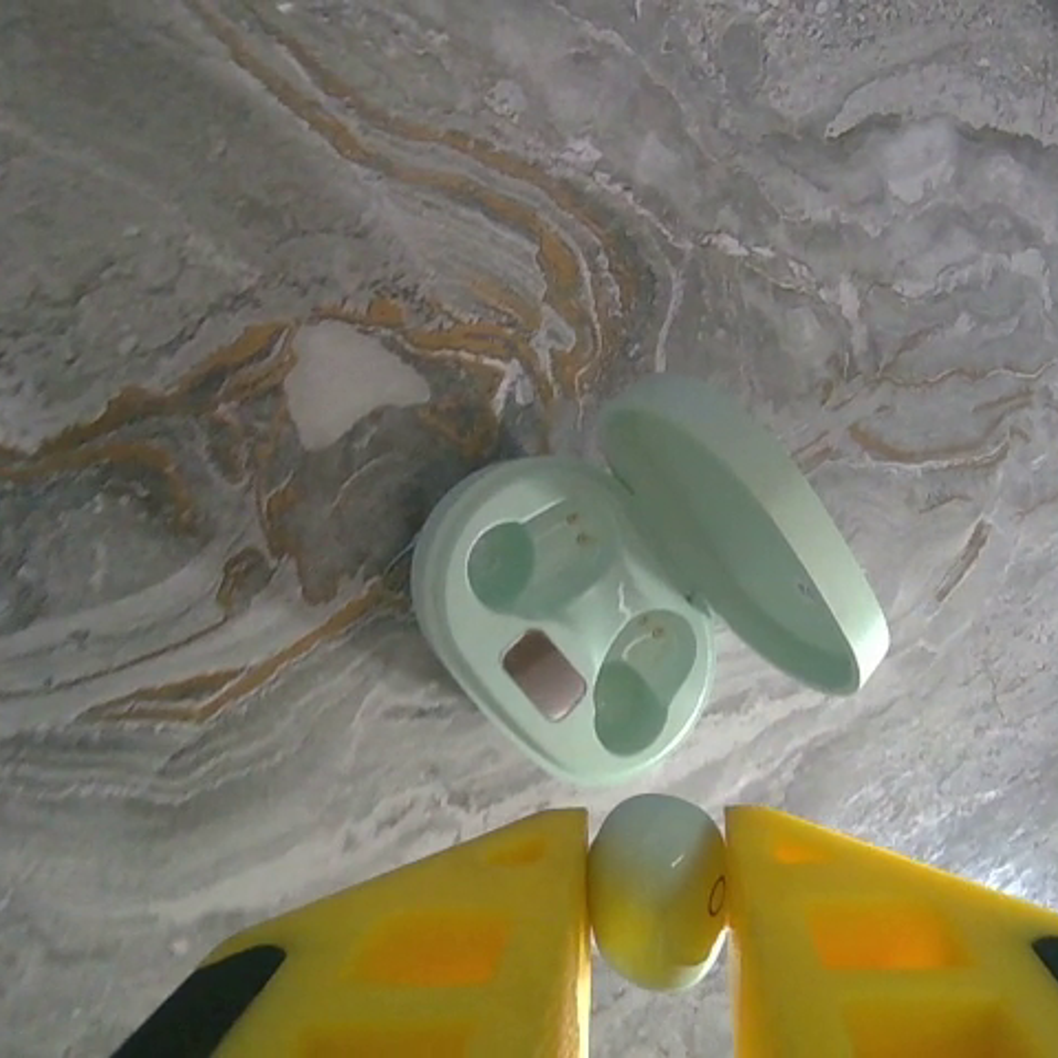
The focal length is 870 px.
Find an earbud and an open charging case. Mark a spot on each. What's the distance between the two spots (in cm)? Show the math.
Earbud: pixel (657, 909), depth ≈ 8.0 cm
Open charging case: pixel (563, 629), depth ≈ 13.7 cm
Gap across the image ≈ 2.4 cm
Depth gap = 13.7 - 8.0 = 5.7 cm
Total distance = sqrt(gap across the image^2 + depth gap^2) = sqrt(2.4^2 + 5.7^2) = 6.2 cm
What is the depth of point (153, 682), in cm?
12.5
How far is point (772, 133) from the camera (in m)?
0.168
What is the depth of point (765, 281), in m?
0.172
